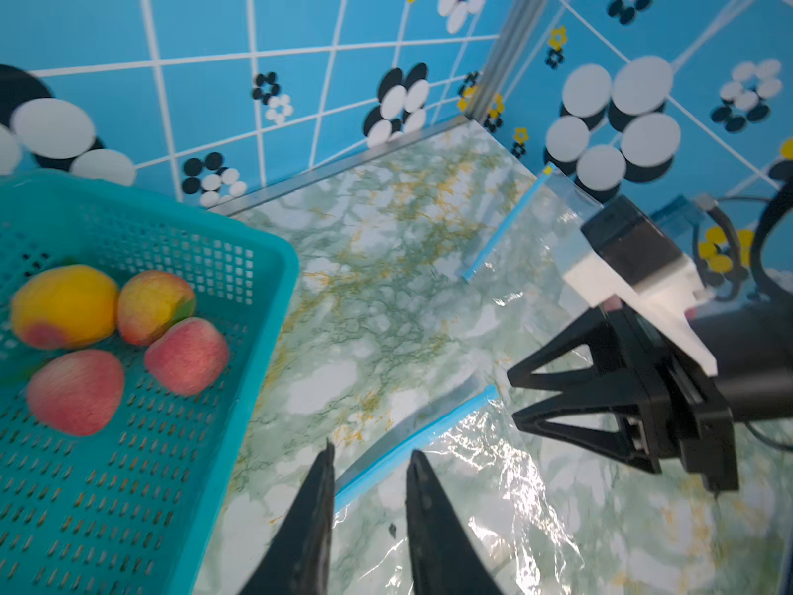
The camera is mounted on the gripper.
### How far ahead, along the approach direction, is the pink peach @ [188, 358] from the gripper fingers in centimetres? Leave out the unit.
16.9

### In its own camera frame, must the tool tip rise or drop to point straight at the teal basket @ [9, 506]?
down

### In the approach direction, what's the distance between the fingertips and the teal basket @ [9, 506] in centimetres? Leave out the unit.
10.1

### need to line the fingers up with the pink peach @ [188, 358], which way, left or right?
left

### How big is the sideways gap from the hand to the teal basket @ [9, 506], and which way in centimetres?
left by 28.6

